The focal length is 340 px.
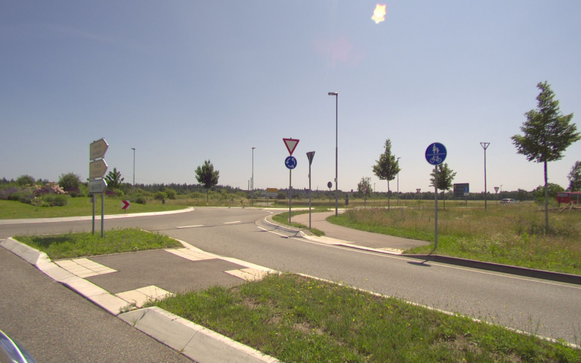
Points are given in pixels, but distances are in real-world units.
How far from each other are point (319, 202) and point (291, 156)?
62896mm

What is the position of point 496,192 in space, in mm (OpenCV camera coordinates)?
(26892, 1443, 44241)

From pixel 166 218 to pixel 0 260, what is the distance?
12506mm

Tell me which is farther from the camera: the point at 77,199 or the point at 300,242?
the point at 77,199

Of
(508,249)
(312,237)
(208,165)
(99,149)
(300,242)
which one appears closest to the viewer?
(508,249)

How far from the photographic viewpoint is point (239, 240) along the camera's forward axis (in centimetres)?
1078

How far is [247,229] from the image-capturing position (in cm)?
1431

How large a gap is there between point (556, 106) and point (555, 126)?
758mm

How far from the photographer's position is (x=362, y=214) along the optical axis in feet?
59.5

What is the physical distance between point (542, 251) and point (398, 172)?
17.1m

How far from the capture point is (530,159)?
484 inches

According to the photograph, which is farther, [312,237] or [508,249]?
[312,237]

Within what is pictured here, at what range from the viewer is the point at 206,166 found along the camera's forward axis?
52675mm

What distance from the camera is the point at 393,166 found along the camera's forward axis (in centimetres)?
2409

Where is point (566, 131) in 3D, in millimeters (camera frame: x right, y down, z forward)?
(9435, -1670, 11629)

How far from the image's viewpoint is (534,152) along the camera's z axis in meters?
12.5

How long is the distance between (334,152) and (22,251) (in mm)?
17446

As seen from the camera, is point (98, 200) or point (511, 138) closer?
point (511, 138)

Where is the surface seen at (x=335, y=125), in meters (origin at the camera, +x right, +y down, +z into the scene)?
(2.97, -3.63, 22.50)

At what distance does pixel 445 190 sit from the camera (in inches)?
1205

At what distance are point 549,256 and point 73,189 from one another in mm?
28605

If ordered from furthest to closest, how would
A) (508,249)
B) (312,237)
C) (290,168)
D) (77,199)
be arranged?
(77,199) → (290,168) → (312,237) → (508,249)

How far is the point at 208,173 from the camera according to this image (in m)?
52.5
